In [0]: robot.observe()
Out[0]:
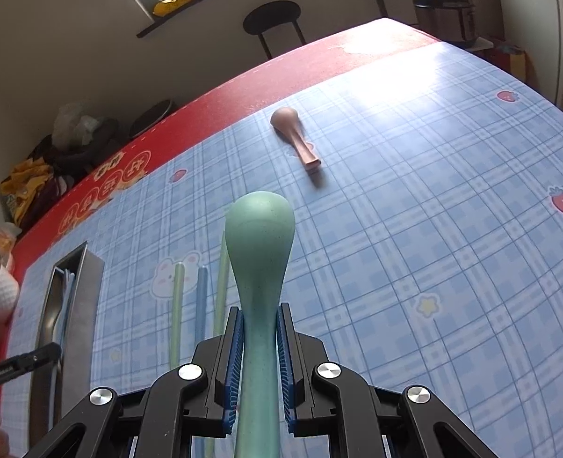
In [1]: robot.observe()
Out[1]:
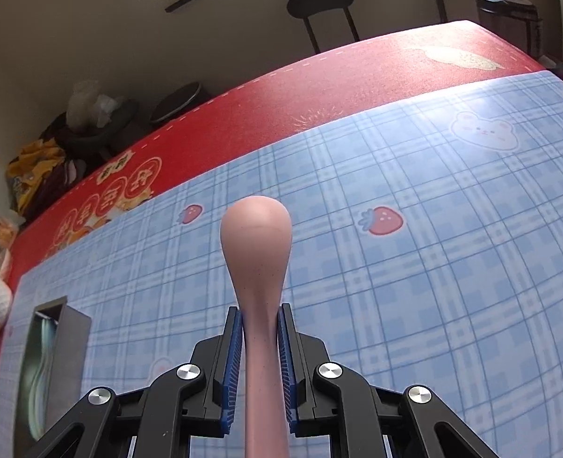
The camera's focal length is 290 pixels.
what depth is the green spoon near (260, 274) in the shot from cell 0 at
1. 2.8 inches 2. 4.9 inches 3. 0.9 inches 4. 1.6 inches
2
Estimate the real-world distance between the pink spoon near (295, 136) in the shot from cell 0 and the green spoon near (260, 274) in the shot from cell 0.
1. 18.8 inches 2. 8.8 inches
2
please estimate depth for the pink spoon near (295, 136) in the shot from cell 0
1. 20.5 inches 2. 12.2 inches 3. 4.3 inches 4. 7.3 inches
2
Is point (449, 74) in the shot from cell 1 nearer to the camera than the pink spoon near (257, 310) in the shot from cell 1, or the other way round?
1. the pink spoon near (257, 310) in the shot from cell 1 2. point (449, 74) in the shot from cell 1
1
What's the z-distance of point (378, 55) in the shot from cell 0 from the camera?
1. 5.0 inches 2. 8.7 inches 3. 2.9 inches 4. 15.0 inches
4
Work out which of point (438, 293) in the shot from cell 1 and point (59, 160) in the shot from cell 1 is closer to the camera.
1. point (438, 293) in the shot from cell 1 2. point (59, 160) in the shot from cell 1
1
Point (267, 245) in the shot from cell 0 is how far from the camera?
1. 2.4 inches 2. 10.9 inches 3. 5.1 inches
3
